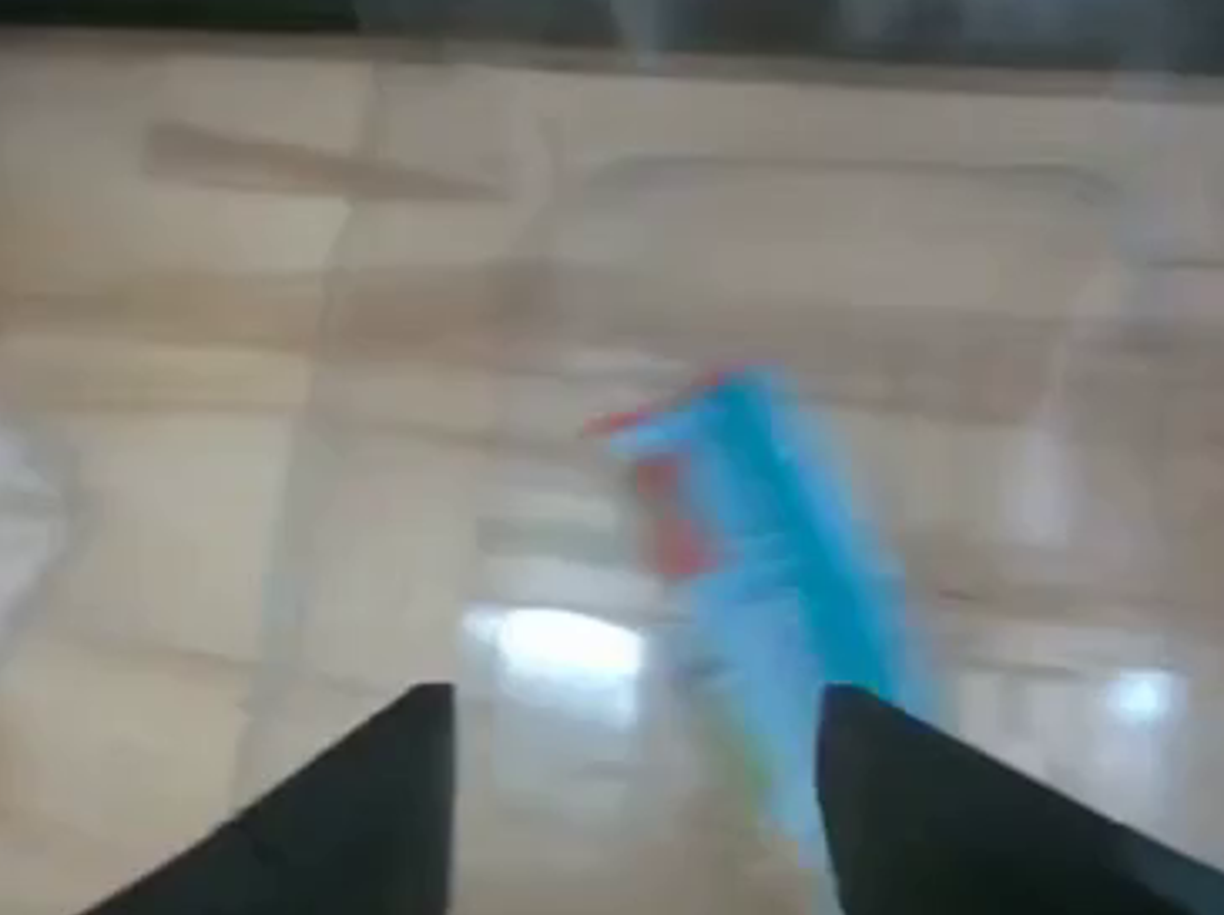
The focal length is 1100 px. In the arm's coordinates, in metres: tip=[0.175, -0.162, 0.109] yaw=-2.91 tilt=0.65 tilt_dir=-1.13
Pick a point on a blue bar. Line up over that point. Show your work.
Blue bar: pixel (779, 655)
Going straight down, the gripper lands at: (677, 793)
Gap right in the image ≈ 0.020 m
Gap up in the image ≈ 0.023 m
Image right, in the arm's axes = (cos(yaw), sin(yaw)) = (cos(-2.91), sin(-2.91)) = (-0.973, -0.230)
Image up, in the arm's axes = (-sin(yaw), cos(yaw)) = (0.230, -0.973)
Move = gap right * image right + gap up * image up = 0.020 * (-0.973, -0.230) + 0.023 * (0.230, -0.973) = (-0.014, -0.027) m
Target = tip + move = (0.175, -0.162) + (-0.014, -0.027) = (0.161, -0.189) m
Distance to move = sqrt((-0.014)^2 + (-0.027)^2) = 0.030 m
Lined up to begin with (within 0.02 m)? 0.030 >= 0.02, so no
